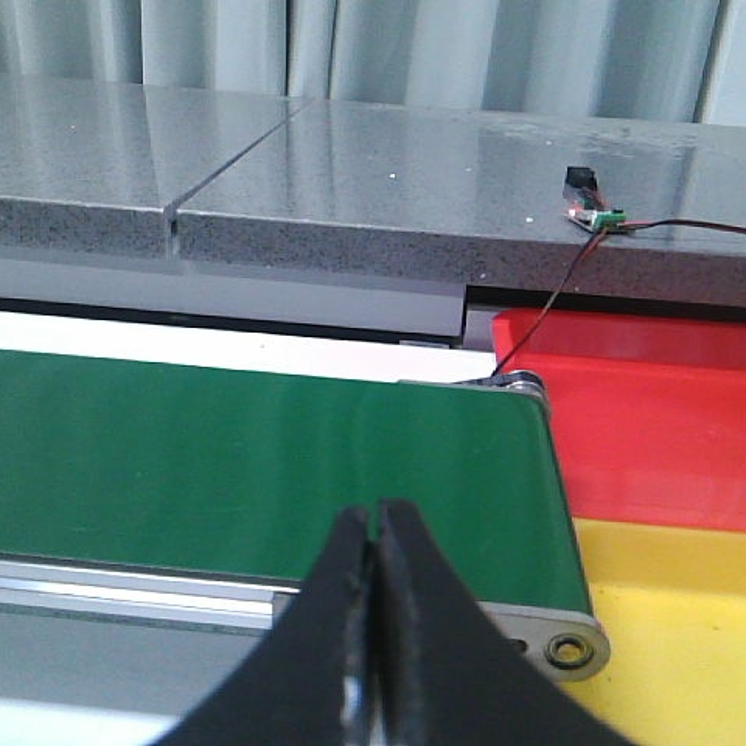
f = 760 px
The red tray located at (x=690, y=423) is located 45 centimetres from the end effector's fingertips.
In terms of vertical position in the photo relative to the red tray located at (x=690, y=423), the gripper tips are further down.
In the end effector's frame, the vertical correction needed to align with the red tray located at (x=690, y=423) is 15 centimetres down.
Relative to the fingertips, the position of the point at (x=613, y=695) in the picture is lower.
